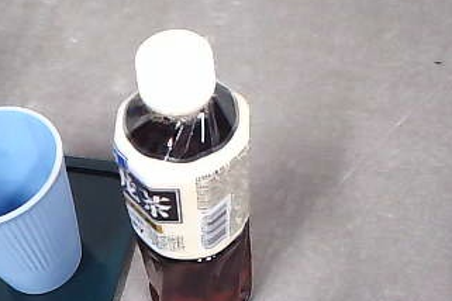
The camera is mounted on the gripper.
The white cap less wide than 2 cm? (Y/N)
N
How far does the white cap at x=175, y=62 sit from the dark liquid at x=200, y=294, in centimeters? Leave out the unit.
15
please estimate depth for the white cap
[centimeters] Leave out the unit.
25
